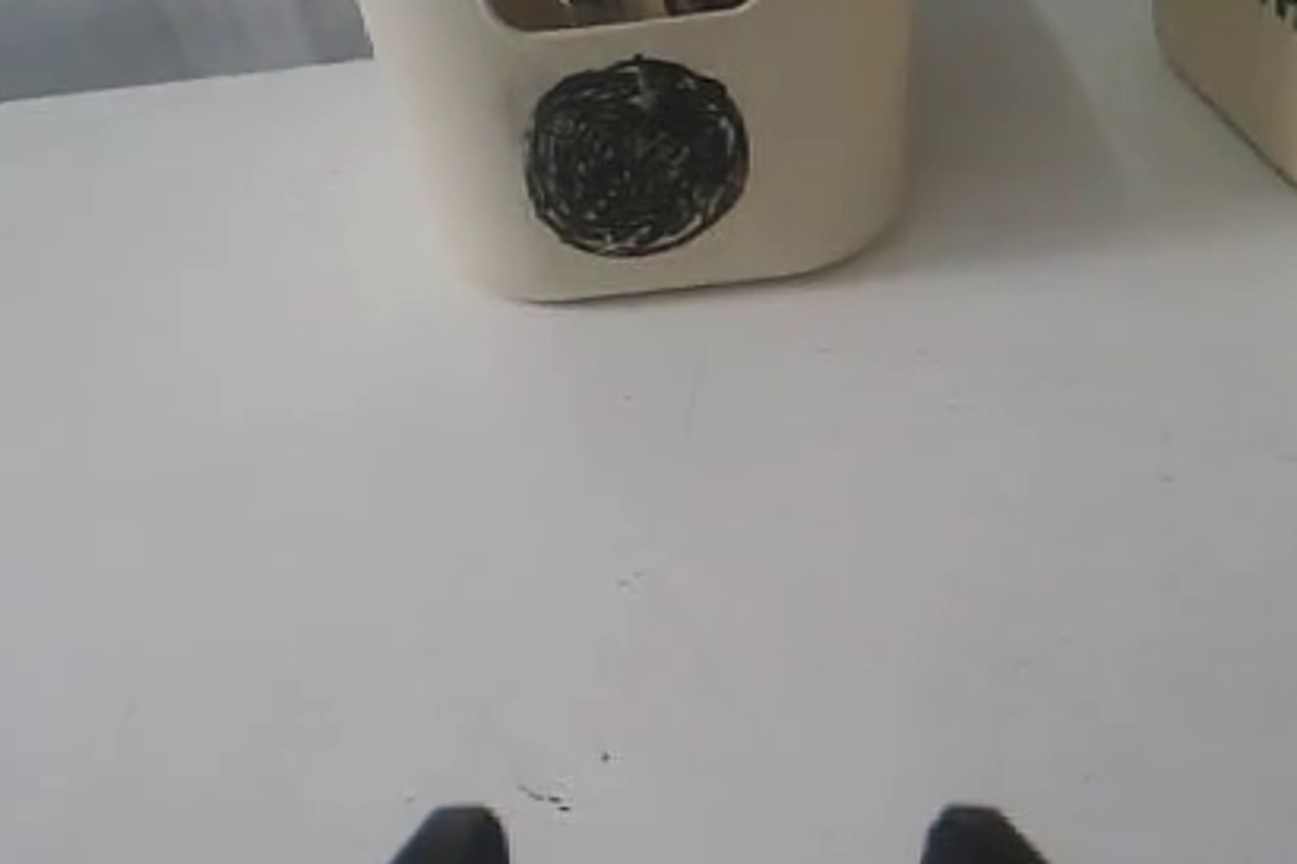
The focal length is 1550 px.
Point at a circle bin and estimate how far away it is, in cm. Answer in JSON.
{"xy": [646, 144], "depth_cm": 45.7}
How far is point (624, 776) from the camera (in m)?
0.335
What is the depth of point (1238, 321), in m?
0.452
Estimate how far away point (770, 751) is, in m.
0.336
